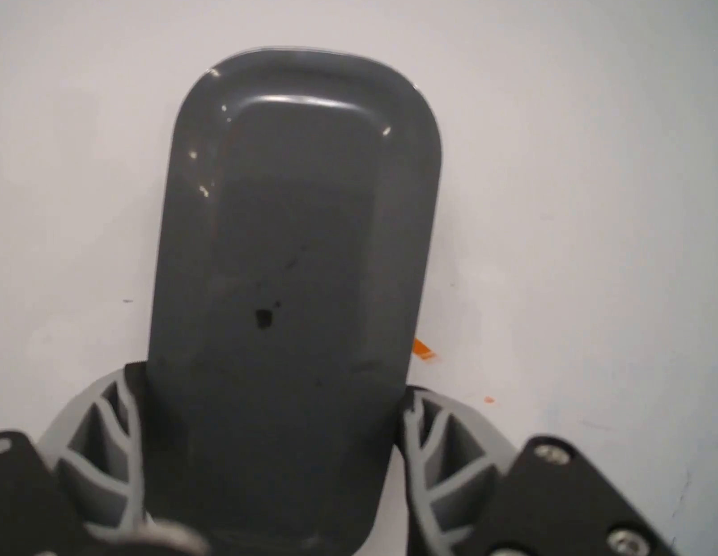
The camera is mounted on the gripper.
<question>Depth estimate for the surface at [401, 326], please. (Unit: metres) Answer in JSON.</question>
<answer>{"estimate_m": 0.099}</answer>
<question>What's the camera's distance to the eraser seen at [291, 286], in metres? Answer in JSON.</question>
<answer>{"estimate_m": 0.094}</answer>
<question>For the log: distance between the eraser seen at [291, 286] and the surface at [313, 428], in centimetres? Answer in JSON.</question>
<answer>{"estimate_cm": 3.3}</answer>
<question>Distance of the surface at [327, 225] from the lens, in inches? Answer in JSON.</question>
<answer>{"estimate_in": 3.6}</answer>
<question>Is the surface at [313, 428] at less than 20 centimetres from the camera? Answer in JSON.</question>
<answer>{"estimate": true}</answer>
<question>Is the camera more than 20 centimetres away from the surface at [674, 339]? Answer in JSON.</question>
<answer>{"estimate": false}</answer>
